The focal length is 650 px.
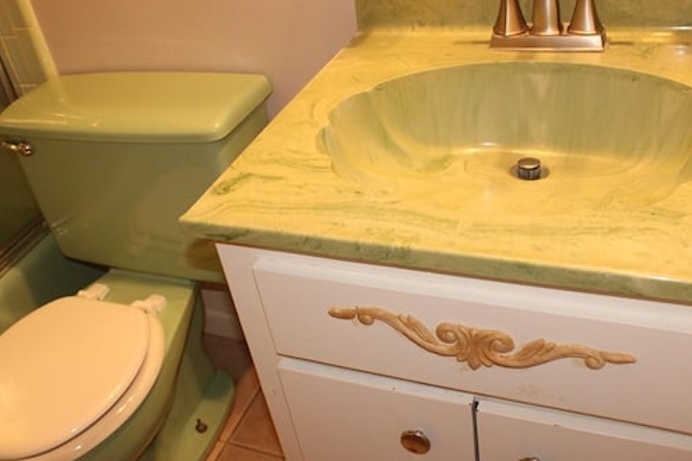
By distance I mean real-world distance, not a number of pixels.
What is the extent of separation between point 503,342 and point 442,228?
0.47ft

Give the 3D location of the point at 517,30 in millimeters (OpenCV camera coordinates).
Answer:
(258, -302, 982)

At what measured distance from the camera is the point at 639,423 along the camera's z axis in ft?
2.32

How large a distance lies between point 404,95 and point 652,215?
448mm

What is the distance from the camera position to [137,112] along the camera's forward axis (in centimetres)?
119

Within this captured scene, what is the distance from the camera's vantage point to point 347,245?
0.67 metres

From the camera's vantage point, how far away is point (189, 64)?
133 cm

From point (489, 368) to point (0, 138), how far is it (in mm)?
1430

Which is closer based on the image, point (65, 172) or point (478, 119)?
point (478, 119)

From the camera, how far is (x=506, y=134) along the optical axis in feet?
3.30

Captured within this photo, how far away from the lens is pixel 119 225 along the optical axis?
133cm

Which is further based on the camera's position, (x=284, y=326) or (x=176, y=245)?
(x=176, y=245)

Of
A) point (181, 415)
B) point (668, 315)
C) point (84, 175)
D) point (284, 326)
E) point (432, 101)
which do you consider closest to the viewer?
point (668, 315)

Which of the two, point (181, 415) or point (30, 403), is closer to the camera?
point (30, 403)

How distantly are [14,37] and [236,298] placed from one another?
3.15 feet

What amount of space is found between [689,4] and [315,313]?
692mm

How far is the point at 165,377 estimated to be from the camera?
4.08 ft

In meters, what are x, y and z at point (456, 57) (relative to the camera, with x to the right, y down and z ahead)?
(0.17, -0.26, 1.00)

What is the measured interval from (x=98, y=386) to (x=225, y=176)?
0.54 metres

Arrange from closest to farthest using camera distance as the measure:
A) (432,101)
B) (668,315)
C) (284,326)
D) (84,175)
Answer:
(668,315) < (284,326) < (432,101) < (84,175)

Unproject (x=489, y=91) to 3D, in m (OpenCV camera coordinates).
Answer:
(0.22, -0.21, 0.99)

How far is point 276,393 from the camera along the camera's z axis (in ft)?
3.07

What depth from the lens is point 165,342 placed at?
128cm
